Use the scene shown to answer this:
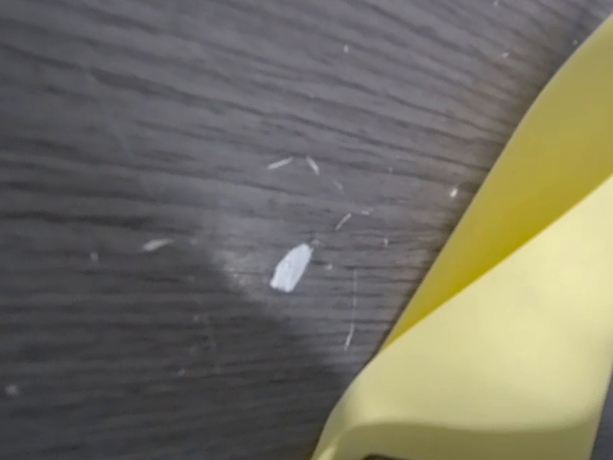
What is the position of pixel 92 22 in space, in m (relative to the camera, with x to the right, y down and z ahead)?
(-0.026, -0.024, 0.060)

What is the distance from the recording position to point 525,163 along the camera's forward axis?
10.0 centimetres

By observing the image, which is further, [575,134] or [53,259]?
[575,134]

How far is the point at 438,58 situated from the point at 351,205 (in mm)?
30

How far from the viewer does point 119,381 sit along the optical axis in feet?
0.247

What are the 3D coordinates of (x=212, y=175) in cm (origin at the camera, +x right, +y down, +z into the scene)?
(-1.4, -0.8, 7.3)

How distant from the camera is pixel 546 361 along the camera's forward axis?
0.104 meters

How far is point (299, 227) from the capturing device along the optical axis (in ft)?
0.272

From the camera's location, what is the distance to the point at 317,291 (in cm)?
8.9

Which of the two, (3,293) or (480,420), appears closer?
(3,293)

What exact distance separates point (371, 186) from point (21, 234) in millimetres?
56

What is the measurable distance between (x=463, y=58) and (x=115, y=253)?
0.070 metres

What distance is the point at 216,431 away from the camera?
0.287 ft

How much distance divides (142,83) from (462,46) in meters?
0.058

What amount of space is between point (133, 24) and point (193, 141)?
0.052 ft

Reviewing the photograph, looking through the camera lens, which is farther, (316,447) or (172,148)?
(316,447)

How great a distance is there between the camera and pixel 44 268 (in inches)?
2.57

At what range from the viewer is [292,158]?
78mm

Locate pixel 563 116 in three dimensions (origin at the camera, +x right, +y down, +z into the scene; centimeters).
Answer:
(5.5, -2.3, 9.9)

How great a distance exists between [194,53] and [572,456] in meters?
0.121

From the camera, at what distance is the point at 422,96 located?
87 millimetres
